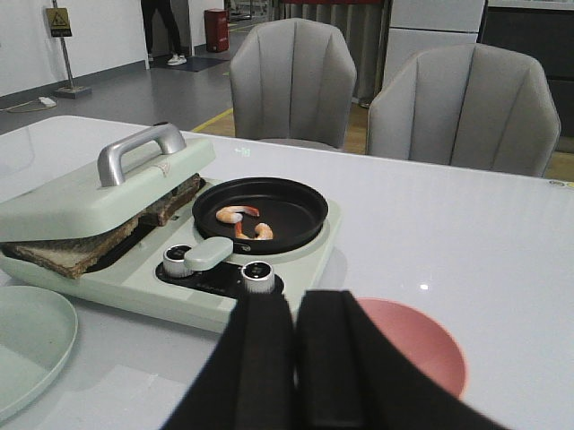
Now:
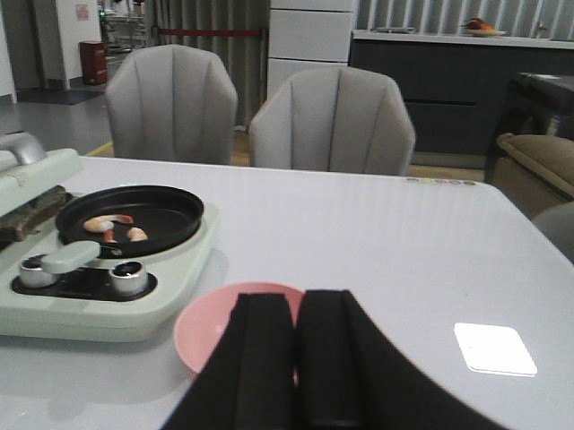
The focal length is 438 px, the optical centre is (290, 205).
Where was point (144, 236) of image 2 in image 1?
[271, 234]
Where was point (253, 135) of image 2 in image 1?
[372, 117]
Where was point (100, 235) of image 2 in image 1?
[231, 226]
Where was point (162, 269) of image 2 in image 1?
[288, 270]
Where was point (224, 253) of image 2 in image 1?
[343, 253]
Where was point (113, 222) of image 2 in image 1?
[241, 214]
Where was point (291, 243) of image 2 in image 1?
[412, 248]
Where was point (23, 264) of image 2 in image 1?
[167, 254]
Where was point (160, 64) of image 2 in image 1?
[282, 39]
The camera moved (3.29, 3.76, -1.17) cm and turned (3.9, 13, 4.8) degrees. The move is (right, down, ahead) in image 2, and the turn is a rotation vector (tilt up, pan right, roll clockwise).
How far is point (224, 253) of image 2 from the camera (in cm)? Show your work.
In image 1: (343, 253)
Lens distortion: small
With the camera's turn undone = (343, 253) rotated by (-3.9, -13, -4.8) degrees = (248, 283)
Shift in y = 283 - 253 = 30 px
Pixels from centre = 283 - 205 = 78 px
Depth = (focal length * move down - pixels from centre * move ahead) / shift = (438 * 3.76 - 78 * (-1.17)) / 30 = (1646.88 - (-91.26)) / 30 = 1738.14 / 30 = 57.9 cm
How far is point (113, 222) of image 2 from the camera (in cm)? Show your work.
In image 1: (241, 214)
Lens distortion: small
With the camera's turn undone = (241, 214) rotated by (-3.9, -13, -4.8) degrees = (138, 254)
Shift in y = 254 - 222 = 32 px
Pixels from centre = 254 - 205 = 49 px
Depth = (focal length * move down - pixels from centre * move ahead) / shift = (438 * 3.76 - 49 * (-1.17)) / 32 = (1646.88 - (-57.33)) / 32 = 1704.21 / 32 = 53.3 cm
